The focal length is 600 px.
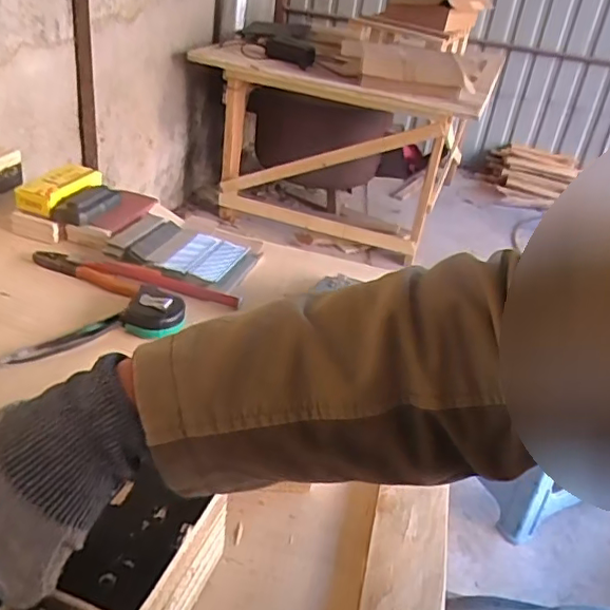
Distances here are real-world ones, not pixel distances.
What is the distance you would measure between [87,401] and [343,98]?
163.5 cm

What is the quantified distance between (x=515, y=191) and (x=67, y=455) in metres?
2.602

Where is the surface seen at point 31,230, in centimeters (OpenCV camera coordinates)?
(-37.8, -10.3, 83.4)

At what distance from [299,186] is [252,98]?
0.433 meters

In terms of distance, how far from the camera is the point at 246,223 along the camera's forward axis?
2183mm

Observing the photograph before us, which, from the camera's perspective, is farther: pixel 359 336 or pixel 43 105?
pixel 43 105

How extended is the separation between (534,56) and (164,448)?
8.422 ft

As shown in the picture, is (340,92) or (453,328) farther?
(340,92)

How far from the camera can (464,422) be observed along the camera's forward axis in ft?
1.036

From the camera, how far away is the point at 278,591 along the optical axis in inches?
18.06

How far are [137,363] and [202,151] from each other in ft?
6.530

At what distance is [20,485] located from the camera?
0.296 meters

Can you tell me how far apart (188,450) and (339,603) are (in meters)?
0.220

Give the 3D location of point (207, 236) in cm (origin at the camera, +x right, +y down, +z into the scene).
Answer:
(-14.1, -9.9, 86.9)

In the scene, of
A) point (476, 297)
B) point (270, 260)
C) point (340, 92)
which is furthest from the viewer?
point (340, 92)

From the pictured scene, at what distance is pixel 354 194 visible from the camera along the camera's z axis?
2.395 metres

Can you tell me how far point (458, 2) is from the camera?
5.889 ft

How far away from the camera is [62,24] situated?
4.303 feet

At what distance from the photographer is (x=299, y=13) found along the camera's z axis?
7.586 feet

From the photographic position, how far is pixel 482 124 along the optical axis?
2.530m

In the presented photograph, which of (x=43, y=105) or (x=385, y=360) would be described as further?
(x=43, y=105)

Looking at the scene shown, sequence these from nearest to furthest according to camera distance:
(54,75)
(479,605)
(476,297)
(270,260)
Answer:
(476,297), (479,605), (270,260), (54,75)

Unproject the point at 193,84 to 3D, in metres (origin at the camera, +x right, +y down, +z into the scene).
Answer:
(-0.366, -0.724, 1.961)
